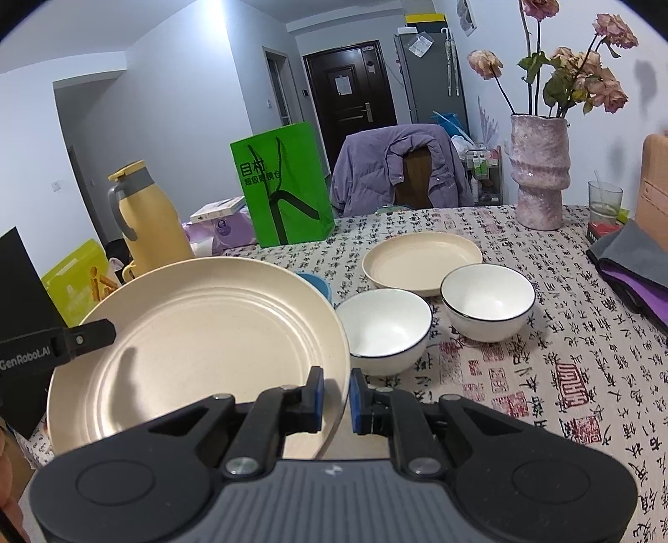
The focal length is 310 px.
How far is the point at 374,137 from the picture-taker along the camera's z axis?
116.0 cm

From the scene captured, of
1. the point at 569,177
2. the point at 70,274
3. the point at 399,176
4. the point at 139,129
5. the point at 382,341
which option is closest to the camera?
the point at 382,341

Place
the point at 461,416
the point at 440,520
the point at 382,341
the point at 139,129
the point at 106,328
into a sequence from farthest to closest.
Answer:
the point at 139,129, the point at 382,341, the point at 106,328, the point at 461,416, the point at 440,520

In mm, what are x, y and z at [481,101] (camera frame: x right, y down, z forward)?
(1117, -1529, 1811)

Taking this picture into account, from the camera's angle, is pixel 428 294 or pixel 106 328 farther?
pixel 428 294

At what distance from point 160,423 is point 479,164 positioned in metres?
2.102

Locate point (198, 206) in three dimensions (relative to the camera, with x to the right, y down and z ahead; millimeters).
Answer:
(-1483, -1030, 3043)

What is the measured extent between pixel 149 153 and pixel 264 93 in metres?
1.439

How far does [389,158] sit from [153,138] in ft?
9.552

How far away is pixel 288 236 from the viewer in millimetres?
708

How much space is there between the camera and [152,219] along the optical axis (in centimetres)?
55.1

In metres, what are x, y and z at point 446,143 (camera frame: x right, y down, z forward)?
(0.453, -0.641, 1.081)

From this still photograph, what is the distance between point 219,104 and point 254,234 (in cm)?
248.6

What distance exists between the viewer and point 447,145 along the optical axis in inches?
42.58

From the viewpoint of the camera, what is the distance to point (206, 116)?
2.439 meters

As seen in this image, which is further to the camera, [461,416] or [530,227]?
[530,227]

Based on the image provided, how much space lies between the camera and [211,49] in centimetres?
201.0

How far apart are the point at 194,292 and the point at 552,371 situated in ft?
1.148

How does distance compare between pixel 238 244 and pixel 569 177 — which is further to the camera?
pixel 238 244

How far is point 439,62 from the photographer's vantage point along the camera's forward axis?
215.3cm

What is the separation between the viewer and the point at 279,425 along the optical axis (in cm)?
7.4

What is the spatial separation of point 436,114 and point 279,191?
85.43 inches

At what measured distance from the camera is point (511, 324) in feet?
0.940
